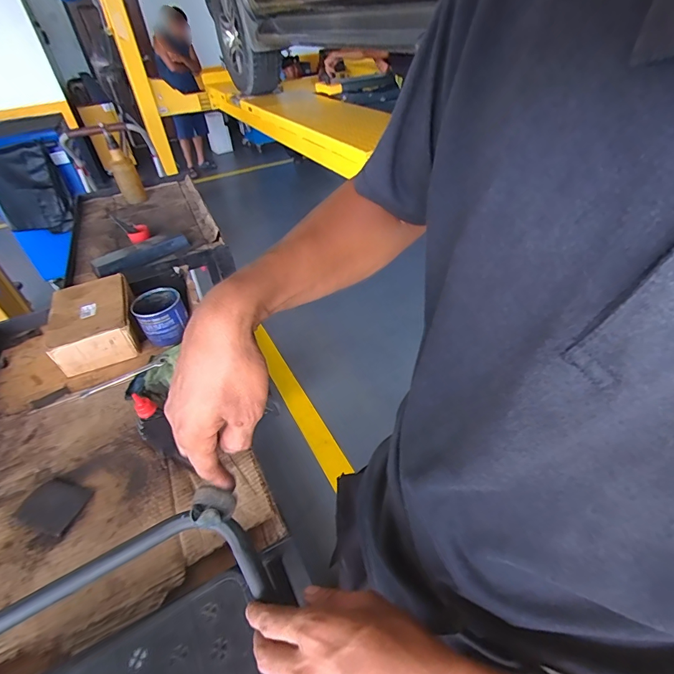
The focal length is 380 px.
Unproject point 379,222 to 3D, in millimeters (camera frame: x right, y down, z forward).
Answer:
(43, -117, 386)

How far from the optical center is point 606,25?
0.495 ft

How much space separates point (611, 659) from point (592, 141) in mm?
284

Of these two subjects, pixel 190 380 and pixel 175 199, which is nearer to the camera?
pixel 190 380

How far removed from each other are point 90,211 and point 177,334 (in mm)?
1004

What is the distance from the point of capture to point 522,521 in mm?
240

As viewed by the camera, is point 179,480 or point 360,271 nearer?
point 360,271

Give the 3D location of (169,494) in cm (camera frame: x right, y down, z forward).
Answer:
(-25.6, 24.2, 58.1)

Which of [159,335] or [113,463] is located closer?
[113,463]

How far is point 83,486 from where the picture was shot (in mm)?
602

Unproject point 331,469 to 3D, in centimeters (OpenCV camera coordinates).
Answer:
(-2.2, 54.3, 155.7)

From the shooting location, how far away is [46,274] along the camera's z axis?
2313mm

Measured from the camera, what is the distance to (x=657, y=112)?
13.5cm

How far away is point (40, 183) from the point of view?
1.995 metres

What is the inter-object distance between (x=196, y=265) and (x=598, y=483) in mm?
1114

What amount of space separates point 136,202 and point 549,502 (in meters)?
1.761

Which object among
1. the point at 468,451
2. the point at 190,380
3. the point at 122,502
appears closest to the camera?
the point at 468,451

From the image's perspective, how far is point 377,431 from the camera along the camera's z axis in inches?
65.90

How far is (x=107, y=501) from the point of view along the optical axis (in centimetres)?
58.2

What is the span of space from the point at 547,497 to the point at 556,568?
0.042 meters

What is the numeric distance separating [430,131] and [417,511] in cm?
30.0

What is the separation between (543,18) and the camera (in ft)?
0.582

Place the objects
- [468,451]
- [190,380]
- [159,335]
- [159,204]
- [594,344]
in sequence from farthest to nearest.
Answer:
[159,204] → [159,335] → [190,380] → [468,451] → [594,344]
